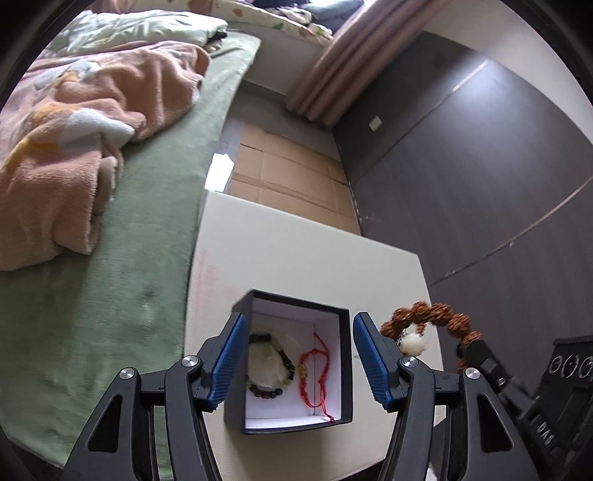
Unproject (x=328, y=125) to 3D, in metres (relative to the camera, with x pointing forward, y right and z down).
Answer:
(1.534, 0.232, -1.012)

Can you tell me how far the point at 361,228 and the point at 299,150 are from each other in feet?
1.911

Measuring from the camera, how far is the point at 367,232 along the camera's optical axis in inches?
44.07

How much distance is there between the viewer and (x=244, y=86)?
1251 mm

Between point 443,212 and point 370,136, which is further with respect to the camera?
point 370,136

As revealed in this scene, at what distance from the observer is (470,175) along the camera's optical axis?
2.121 ft

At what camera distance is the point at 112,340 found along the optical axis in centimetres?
14.1

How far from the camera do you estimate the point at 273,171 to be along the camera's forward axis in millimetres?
1047

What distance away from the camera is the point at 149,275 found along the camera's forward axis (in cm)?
18.8

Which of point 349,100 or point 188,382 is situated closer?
point 188,382

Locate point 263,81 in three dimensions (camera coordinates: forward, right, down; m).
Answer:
(1.243, -0.244, -1.239)

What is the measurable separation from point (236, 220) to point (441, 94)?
3.912ft

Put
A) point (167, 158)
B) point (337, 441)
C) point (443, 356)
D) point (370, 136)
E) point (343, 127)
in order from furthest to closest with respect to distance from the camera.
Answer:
1. point (343, 127)
2. point (370, 136)
3. point (443, 356)
4. point (167, 158)
5. point (337, 441)

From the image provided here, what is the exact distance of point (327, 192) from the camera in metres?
1.181

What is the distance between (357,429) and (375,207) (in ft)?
3.447

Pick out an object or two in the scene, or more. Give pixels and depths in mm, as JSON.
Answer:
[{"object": "table", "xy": [296, 259], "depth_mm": 292}, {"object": "open box", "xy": [343, 370], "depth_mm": 197}]

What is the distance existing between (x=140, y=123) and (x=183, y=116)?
11.3cm

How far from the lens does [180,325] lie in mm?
188
